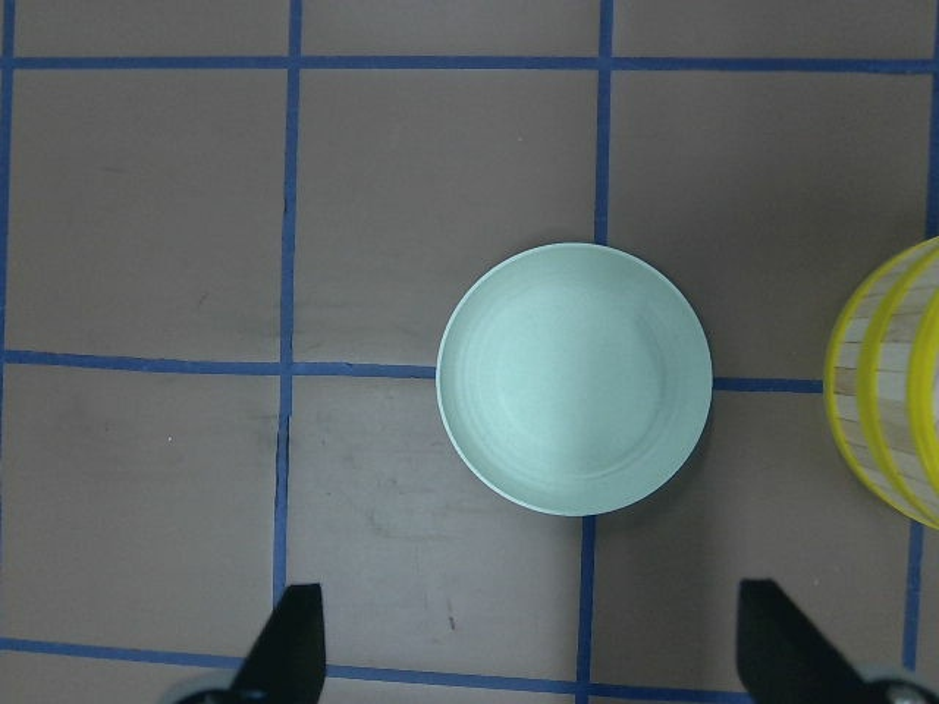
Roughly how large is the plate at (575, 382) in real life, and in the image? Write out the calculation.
Actual size: about 20.0 cm
Opposite edges: (477, 282), (671, 476)
Size in the image = sqrt((671 - 477)^2 + (476 - 282)^2) = 274 px
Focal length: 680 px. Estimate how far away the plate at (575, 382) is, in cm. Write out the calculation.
Depth = focal length * actual size / size in the image = 680 * 20.0 / 274 = 49.6 cm
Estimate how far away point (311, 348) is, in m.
0.54
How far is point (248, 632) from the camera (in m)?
0.54
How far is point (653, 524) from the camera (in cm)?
51.9
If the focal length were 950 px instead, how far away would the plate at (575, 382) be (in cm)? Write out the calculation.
Depth = focal length * actual size / size in the image = 950 * 20.0 / 274 = 69.3 cm
